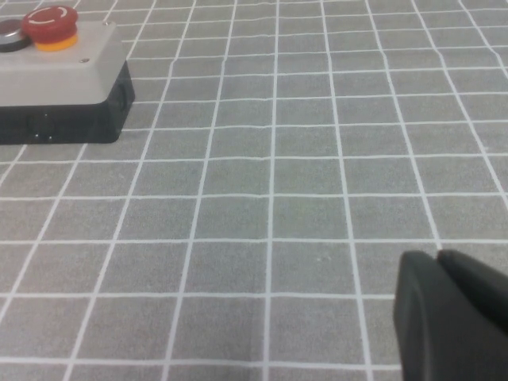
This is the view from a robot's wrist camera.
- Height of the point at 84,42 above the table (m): 0.067
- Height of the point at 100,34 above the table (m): 0.066
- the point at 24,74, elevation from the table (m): 0.061
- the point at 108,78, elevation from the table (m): 0.044
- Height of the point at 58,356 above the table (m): 0.000
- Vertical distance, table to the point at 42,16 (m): 0.086
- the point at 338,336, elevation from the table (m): 0.000
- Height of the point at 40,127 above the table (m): 0.016
